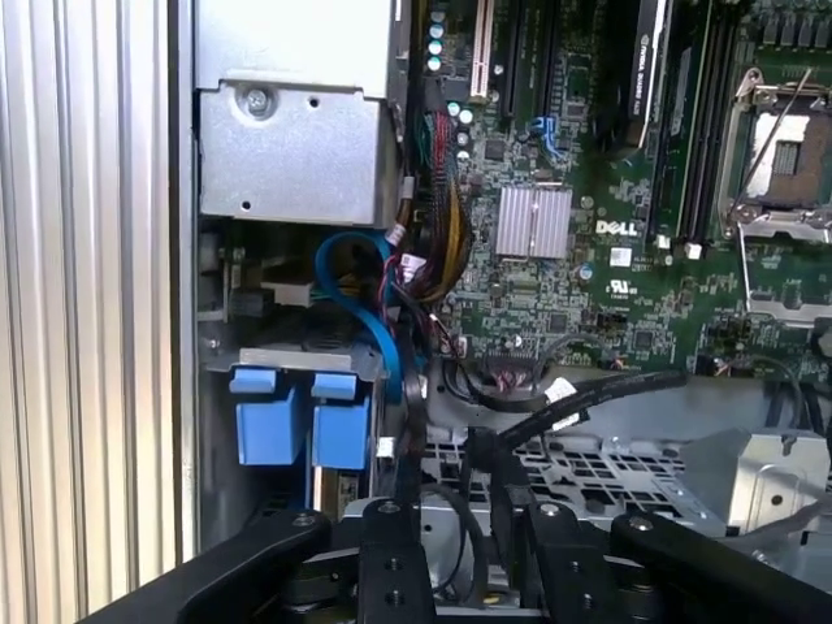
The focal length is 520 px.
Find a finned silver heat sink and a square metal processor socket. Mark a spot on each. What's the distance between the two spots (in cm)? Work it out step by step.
Finned silver heat sink: pixel (533, 221), depth ~ 31.5 cm
Square metal processor socket: pixel (780, 156), depth ~ 31.3 cm
Offset in the image plane ~ 15.8 cm
Depth offset = 31.5 - 31.3 = 0.2 cm
Distance = sqrt(offset in the image plane**2 + depth offset**2) = sqrt(15.8**2 + 0.2**2) = 15.8 cm
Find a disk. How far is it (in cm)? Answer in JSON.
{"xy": [274, 421], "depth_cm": 20.4}
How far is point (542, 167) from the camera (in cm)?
31.6
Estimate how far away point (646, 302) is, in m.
0.331
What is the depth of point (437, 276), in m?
0.265
